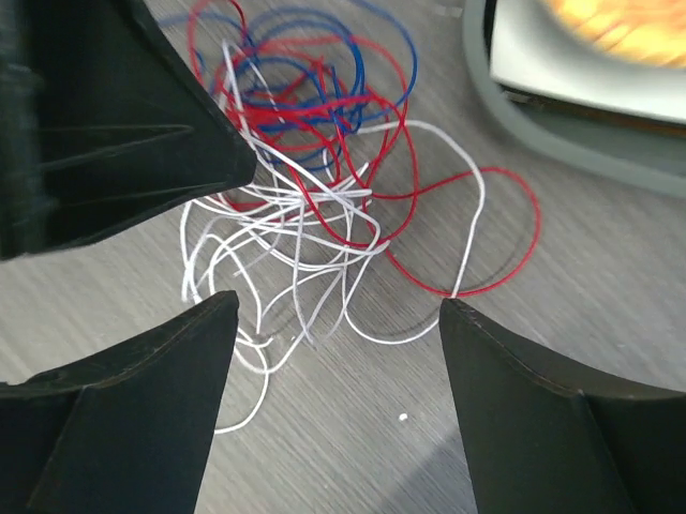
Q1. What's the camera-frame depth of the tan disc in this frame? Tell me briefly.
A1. The depth of the tan disc is 16 cm.

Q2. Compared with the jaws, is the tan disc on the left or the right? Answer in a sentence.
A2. The lateral correction needed for the tan disc is to the right.

